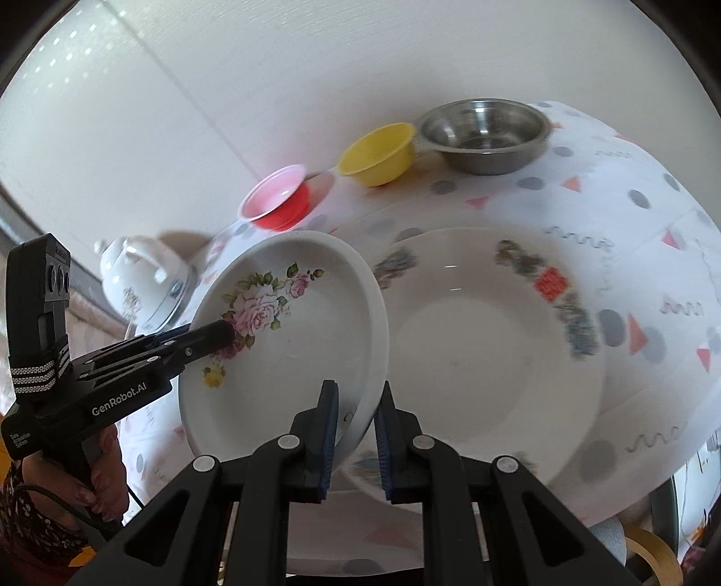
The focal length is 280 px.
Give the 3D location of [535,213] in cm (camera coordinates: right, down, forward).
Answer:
(17.3, -9.4, 21.3)

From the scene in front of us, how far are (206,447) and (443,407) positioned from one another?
0.510ft

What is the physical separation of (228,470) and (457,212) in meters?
0.278

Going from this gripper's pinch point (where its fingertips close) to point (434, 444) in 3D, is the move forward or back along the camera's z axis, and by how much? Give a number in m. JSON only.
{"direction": "back", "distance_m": 0.055}

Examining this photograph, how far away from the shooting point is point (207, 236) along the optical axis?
1.575ft

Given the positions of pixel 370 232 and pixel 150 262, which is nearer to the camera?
pixel 370 232

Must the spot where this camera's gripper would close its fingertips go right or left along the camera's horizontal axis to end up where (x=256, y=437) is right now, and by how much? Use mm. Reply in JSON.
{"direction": "left", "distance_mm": 60}

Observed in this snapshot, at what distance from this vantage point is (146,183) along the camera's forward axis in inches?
13.89

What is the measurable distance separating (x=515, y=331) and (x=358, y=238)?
192mm

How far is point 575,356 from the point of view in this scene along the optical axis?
0.405ft

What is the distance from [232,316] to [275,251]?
0.184 feet

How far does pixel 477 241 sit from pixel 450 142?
8.06 inches

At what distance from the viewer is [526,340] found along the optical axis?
161 mm

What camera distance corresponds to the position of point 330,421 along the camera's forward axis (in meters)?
0.089

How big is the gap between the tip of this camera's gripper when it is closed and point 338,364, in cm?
1.7

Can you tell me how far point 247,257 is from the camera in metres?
0.173

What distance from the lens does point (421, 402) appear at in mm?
177

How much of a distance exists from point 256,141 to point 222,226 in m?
0.183

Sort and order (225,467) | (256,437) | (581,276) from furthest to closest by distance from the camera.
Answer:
(581,276) → (256,437) → (225,467)

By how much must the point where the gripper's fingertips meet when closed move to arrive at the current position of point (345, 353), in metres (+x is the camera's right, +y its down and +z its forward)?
(-0.006, -0.015, 0.011)

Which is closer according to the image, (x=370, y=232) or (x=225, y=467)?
(x=225, y=467)

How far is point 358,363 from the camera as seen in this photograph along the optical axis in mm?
132

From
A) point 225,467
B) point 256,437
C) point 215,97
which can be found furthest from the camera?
point 215,97

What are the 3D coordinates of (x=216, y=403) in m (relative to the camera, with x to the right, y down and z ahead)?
(-0.091, 0.061, 0.159)

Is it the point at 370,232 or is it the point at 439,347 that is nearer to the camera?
the point at 439,347

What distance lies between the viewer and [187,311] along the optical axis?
39.9 cm

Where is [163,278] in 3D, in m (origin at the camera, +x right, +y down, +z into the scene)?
(-0.305, -0.052, 0.363)
